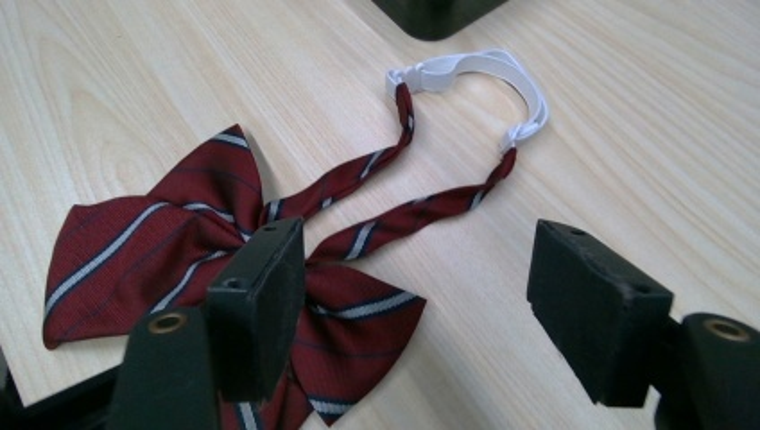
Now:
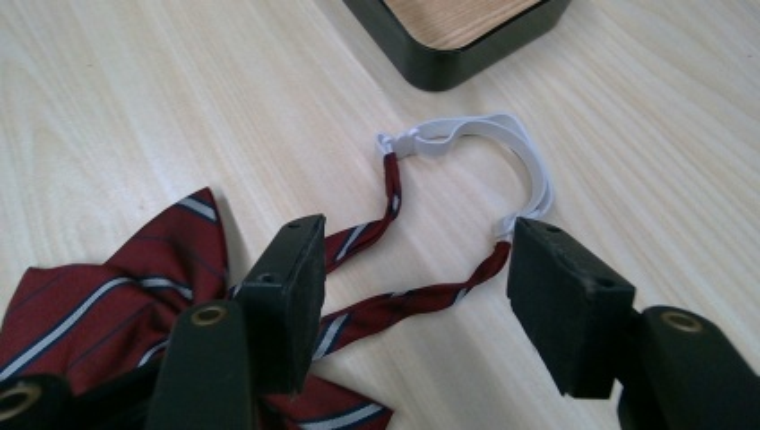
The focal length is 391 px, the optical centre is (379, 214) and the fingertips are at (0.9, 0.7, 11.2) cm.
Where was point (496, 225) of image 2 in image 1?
[500, 142]
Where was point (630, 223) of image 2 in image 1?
[618, 135]
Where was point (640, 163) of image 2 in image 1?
[620, 87]
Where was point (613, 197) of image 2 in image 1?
[600, 116]
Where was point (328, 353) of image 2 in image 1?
[362, 254]
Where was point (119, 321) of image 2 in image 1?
[165, 236]
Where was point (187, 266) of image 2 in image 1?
[223, 190]
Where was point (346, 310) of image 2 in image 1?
[373, 220]
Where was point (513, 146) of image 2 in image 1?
[507, 77]
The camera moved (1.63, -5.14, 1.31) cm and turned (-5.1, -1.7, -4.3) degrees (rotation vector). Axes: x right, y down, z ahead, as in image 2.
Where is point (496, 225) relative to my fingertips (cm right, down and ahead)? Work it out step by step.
Match in image 1: (500, 142)
Lens distortion: small
With the camera's turn undone = (500, 142) rotated by (5.1, 1.7, 4.3) degrees = (522, 115)
Shift in y = 115 - 225 = -110 px
Pixels from centre = 115 - 214 = -99 px
Depth = (focal length * move down - pixels from centre * move ahead) / shift = (391 * (-5.14) - (-99) * 1.31) / (-110) = (-2009.74 - (-129.69)) / (-110) = -1880.05 / (-110) = 17.1 cm
Right of the camera = (x - centre x) * depth / focal length = (496 - 379) * 17.1 / 391 = 5.1 cm
Down from the camera = (y - centre y) * depth / focal length = (225 - 214) * 17.1 / 391 = 0.5 cm
From the fingertips = (right, down, depth) - fingertips = (5.1, 0.5, 17.1) - (0.9, 0.7, 11.2) = (4.2, -0.2, 5.9) cm
Would closing now pinch that exact spot? no
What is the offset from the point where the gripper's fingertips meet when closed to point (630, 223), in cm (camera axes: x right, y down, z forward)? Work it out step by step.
Match in image 1: (618, 135)
Lens distortion: small
With the camera's turn undone = (618, 135) rotated by (5.1, 1.7, 4.3) degrees = (646, 116)
Shift in y = 116 - 223 = -107 px
Pixels from centre = 116 - 214 = -98 px
Depth = (focal length * move down - pixels from centre * move ahead) / shift = (391 * (-5.14) - (-98) * 1.31) / (-107) = (-2009.74 - (-128.38)) / (-107) = -1881.36 / (-107) = 17.6 cm
Right of the camera = (x - centre x) * depth / focal length = (630 - 379) * 17.6 / 391 = 11.3 cm
Down from the camera = (y - centre y) * depth / focal length = (223 - 214) * 17.6 / 391 = 0.4 cm
From the fingertips = (right, down, depth) - fingertips = (11.3, 0.4, 17.6) - (0.9, 0.7, 11.2) = (10.4, -0.3, 6.4) cm
Would closing now pinch that exact spot? no
